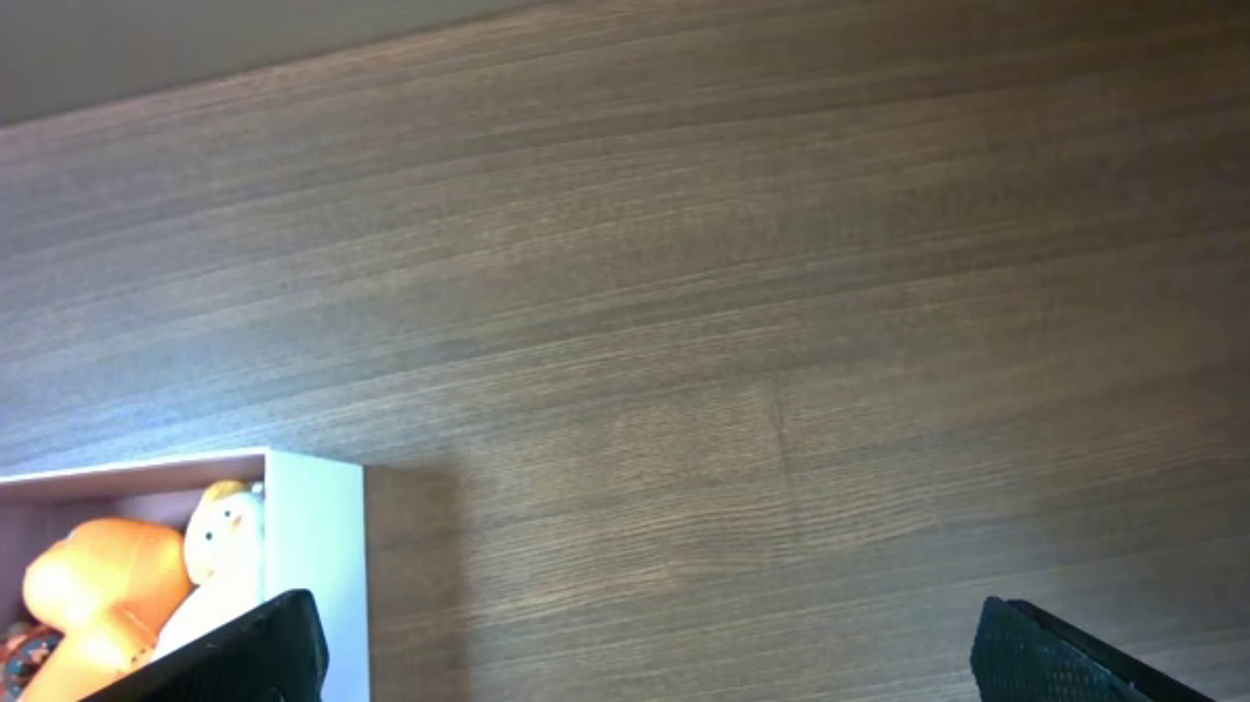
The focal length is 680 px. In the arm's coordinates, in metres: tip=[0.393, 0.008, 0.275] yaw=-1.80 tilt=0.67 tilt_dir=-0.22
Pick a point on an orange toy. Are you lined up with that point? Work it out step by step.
Orange toy: pixel (106, 581)
Spot straight below the gripper: (672, 564)
Error right in the image: about -0.272 m
Error up in the image: about -0.010 m
Image right, in the arm's axes = (cos(yaw), sin(yaw)) = (cos(-1.80), sin(-1.80)) = (-0.227, -0.974)
Image up, in the arm's axes = (-sin(yaw), cos(yaw)) = (0.974, -0.227)
Move = error right * image right + error up * image up = -0.272 * (-0.227, -0.974) + (-0.010) * (0.974, -0.227) = (0.052, 0.267) m
New position = tip + move = (0.393, 0.008) + (0.052, 0.267) = (0.445, 0.275) m
Length of the move = sqrt(0.052^2 + 0.267^2) = 0.272 m
Lined up (within 0.02 m)? 0.272 >= 0.02, so no
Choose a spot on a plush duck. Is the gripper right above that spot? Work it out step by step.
Plush duck: pixel (221, 553)
Spot straight below the gripper: (672, 564)
Error right in the image: about -0.226 m
Error up in the image: about 0.003 m
Image right, in the arm's axes = (cos(yaw), sin(yaw)) = (cos(-1.80), sin(-1.80)) = (-0.227, -0.974)
Image up, in the arm's axes = (-sin(yaw), cos(yaw)) = (0.974, -0.227)
Move = error right * image right + error up * image up = -0.226 * (-0.227, -0.974) + 0.003 * (0.974, -0.227) = (0.054, 0.219) m
New position = tip + move = (0.393, 0.008) + (0.054, 0.219) = (0.447, 0.227) m
Length of the move = sqrt(0.054^2 + 0.219^2) = 0.226 m
Lined up (within 0.02 m)? 0.226 >= 0.02, so no
